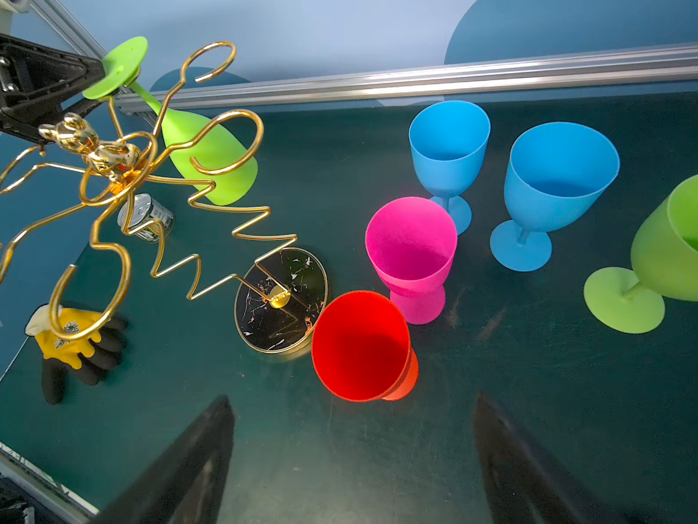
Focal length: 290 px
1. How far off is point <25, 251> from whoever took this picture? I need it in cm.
62 cm.
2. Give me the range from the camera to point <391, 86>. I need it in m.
0.51 m.
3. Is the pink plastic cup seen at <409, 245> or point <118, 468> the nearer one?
The pink plastic cup seen at <409, 245>.
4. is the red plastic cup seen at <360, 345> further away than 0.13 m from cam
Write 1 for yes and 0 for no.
1
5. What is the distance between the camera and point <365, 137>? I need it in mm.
559 mm.
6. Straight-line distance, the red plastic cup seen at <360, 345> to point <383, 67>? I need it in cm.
47 cm.
